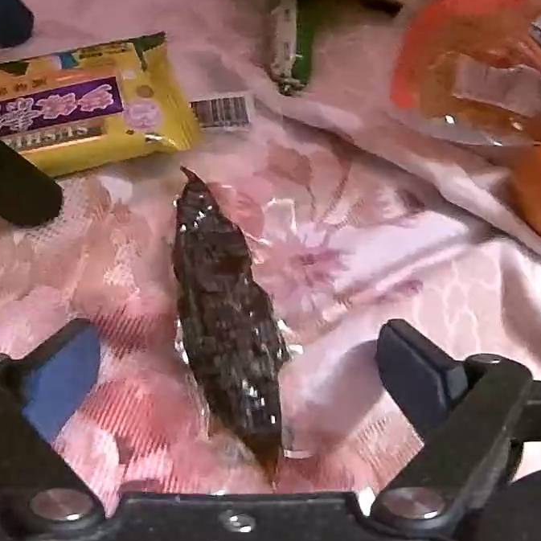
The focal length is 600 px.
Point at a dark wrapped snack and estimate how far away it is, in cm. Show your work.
Pixel: (227, 316)
Endpoints: (178, 340), (272, 305)
Apparent size = √((272 - 178)² + (340 - 305)²) = 100 px
Physical size ≈ 2.5 cm
Depth = focal length × physical size / apparent size = 600 × 2.5 / 100 = 15.0 cm
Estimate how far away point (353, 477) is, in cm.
14.5
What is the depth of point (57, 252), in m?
0.169
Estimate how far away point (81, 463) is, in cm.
13.6
